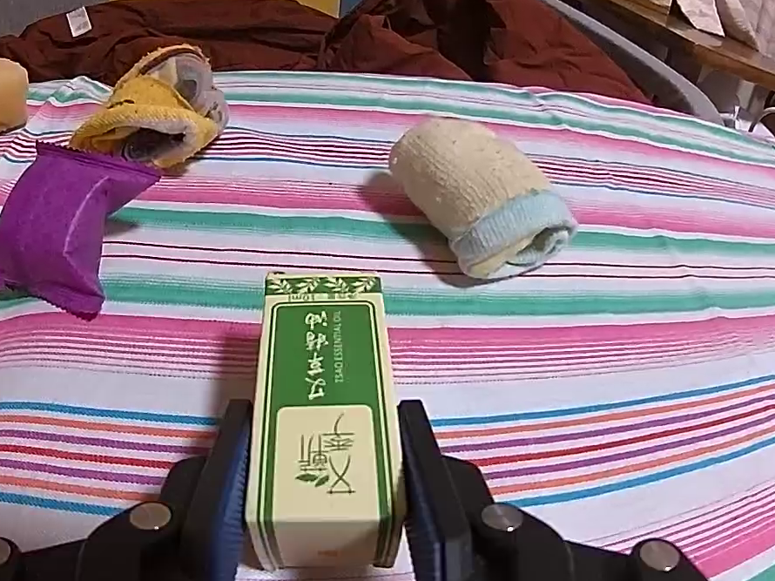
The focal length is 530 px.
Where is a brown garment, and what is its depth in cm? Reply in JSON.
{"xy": [423, 23], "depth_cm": 72.7}
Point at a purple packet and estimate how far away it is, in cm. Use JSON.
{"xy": [57, 223], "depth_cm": 16.1}
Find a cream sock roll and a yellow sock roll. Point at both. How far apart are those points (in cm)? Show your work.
Cream sock roll: pixel (480, 197), depth ≈ 19.5 cm
Yellow sock roll: pixel (153, 114), depth ≈ 21.2 cm
Difference across the image ≈ 13.7 cm
Depth difference = 21.2 − 19.5 = 1.7 cm
Total distance = √(difference across the image² + depth difference²) = √(13.7² + 1.7²) = 13.8 cm
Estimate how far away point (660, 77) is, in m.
0.58
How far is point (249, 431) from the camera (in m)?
0.11
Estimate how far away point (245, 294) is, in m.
0.19
